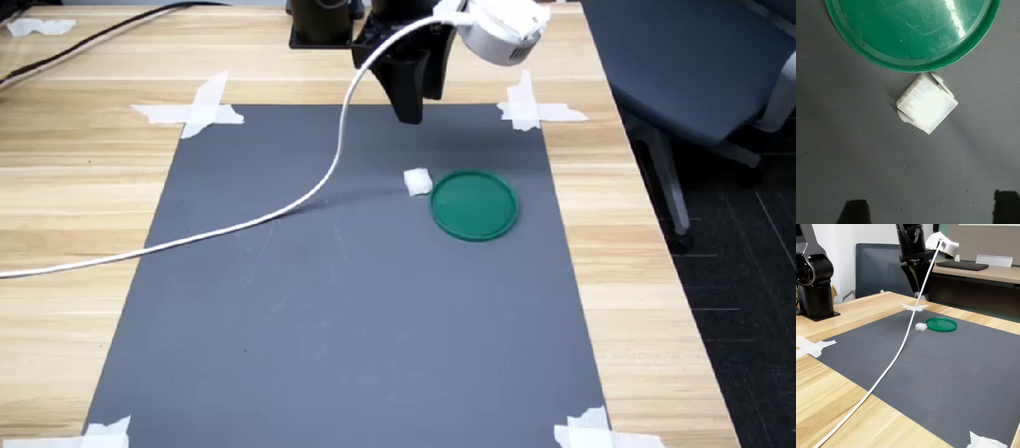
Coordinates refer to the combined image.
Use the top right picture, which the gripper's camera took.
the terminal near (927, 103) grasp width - 2.9 cm
